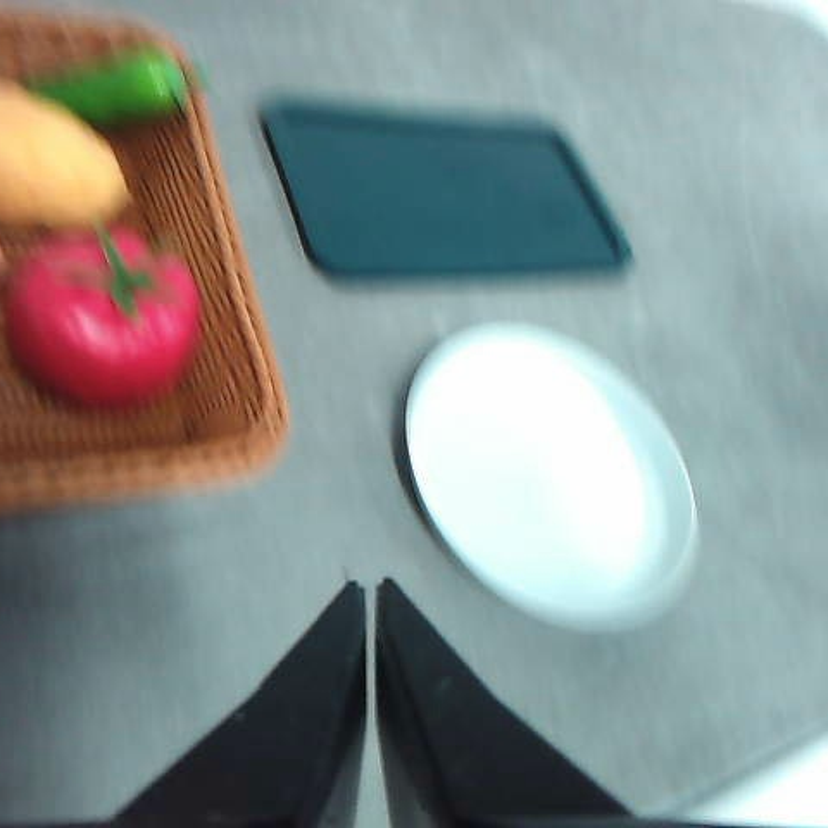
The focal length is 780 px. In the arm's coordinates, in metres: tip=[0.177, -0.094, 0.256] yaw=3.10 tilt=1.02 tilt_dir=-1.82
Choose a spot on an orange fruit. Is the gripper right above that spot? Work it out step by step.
Orange fruit: at (19, 154)
Where the gripper would land: below the image
Error right in the image ≈ -0.123 m
Error up in the image ≈ 0.265 m
Image right, in the arm's axes = (cos(yaw), sin(yaw)) = (cos(3.10), sin(3.10)) = (-0.999, 0.042)
Image up, in the arm's axes = (-sin(yaw), cos(yaw)) = (-0.042, -0.999)
Move = error right * image right + error up * image up = -0.123 * (-0.999, 0.042) + 0.265 * (-0.042, -0.999) = (0.112, -0.270) m
Target = tip + move = (0.177, -0.094) + (0.112, -0.270) = (0.289, -0.364) m
Distance to move = sqrt(0.112^2 + (-0.270)^2) = 0.292 m
Lined up (within 0.02 m)? 0.292 >= 0.02, so no
